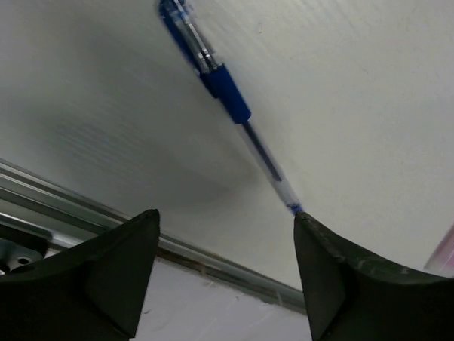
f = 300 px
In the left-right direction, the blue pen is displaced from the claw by 1.2 centimetres left.
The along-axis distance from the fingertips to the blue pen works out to 4.7 centimetres.
